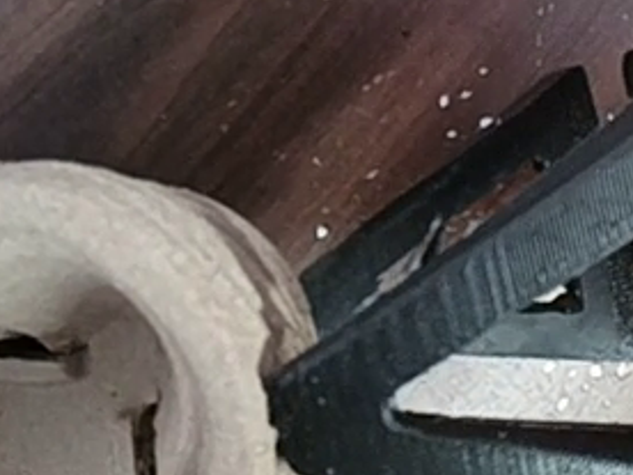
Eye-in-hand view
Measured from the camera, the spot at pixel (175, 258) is 10 centimetres away.
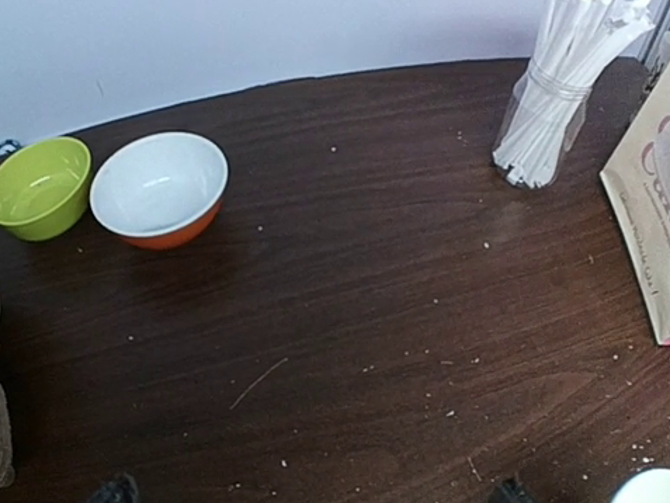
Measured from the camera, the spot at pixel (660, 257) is 36 centimetres away.
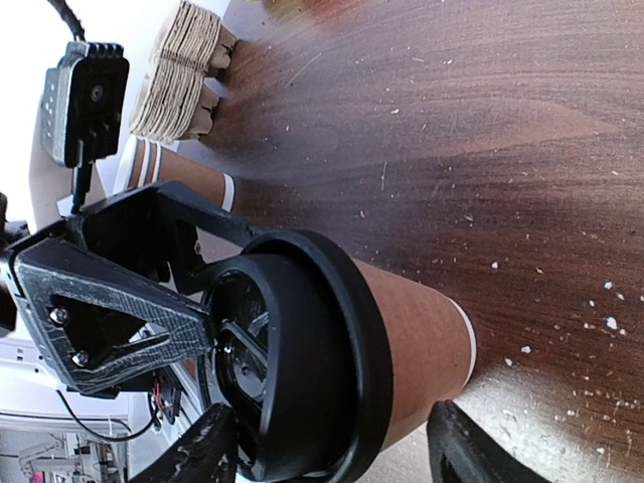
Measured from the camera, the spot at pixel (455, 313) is 14 centimetres away.
